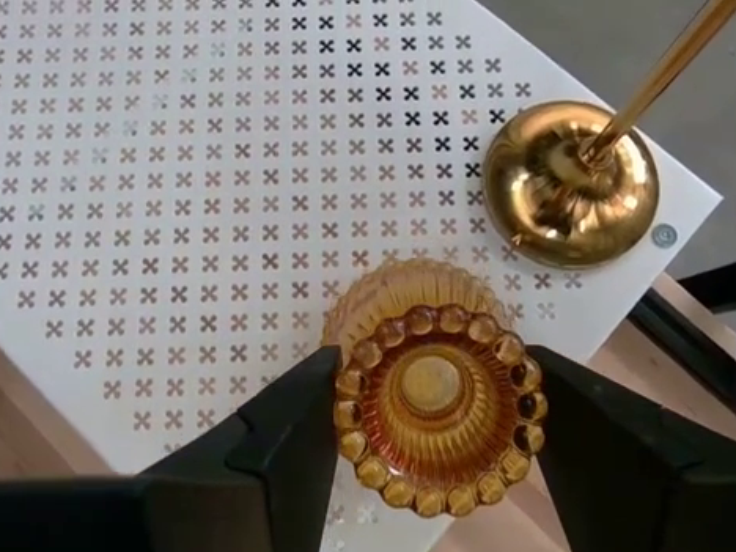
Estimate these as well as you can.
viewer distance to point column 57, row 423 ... 33.9 cm
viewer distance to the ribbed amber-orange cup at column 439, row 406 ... 9.4 cm
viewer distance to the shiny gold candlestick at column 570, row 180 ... 17.8 cm
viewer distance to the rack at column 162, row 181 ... 20.3 cm
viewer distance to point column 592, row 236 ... 18.1 cm
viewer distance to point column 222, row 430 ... 6.9 cm
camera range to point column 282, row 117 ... 20.6 cm
